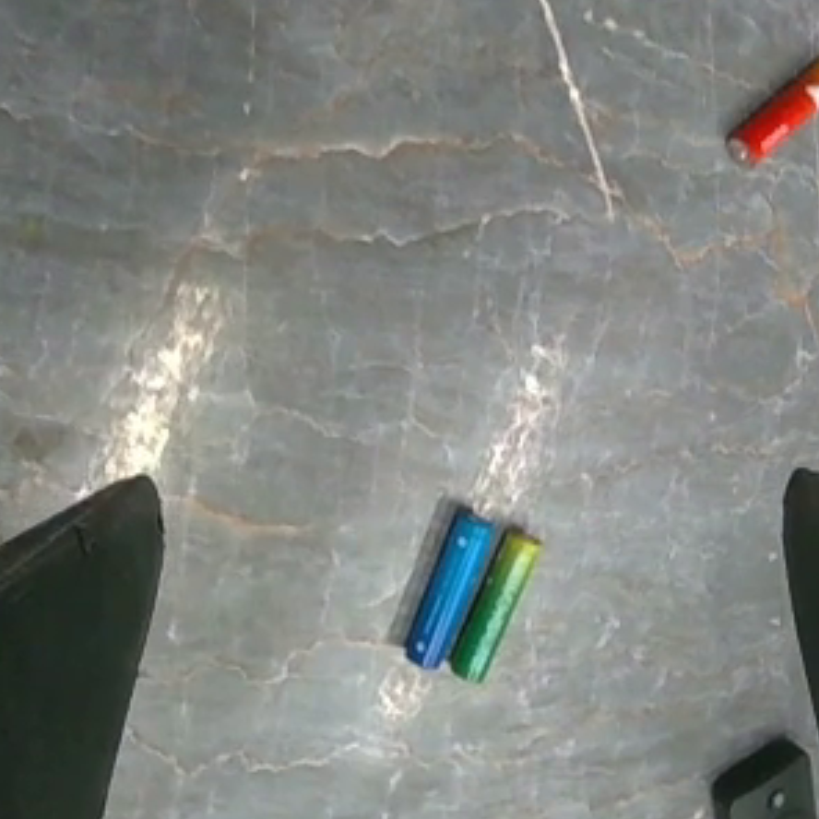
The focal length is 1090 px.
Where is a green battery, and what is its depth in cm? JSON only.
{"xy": [507, 576], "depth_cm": 29.8}
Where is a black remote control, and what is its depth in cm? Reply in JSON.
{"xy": [765, 812], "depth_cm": 37.5}
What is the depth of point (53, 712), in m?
0.111
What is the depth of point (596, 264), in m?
0.297
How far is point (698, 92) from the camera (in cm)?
29.9
